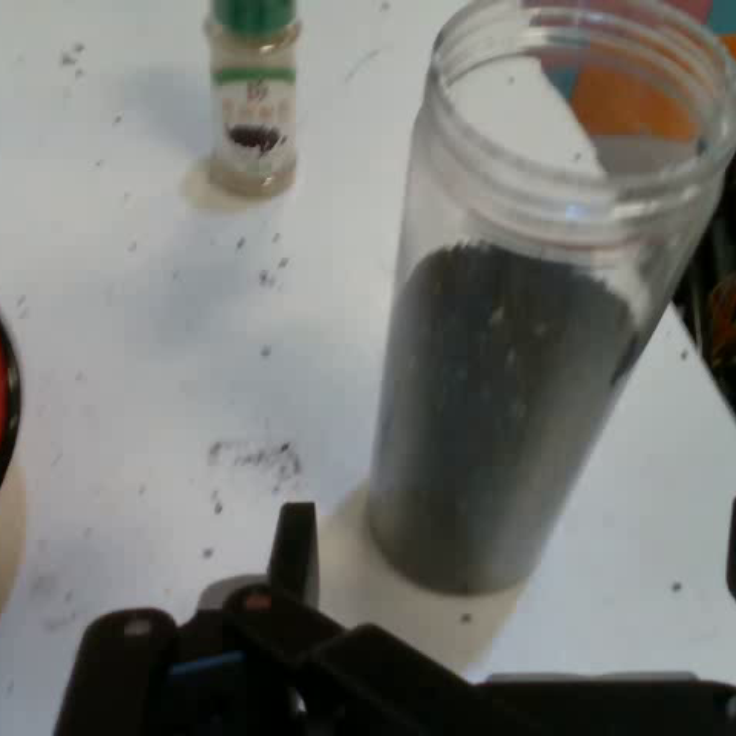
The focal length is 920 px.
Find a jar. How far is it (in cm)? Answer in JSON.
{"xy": [571, 210], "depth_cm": 16.5}
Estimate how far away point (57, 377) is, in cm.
35.1
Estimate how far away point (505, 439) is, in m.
0.224
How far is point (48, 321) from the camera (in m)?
0.367
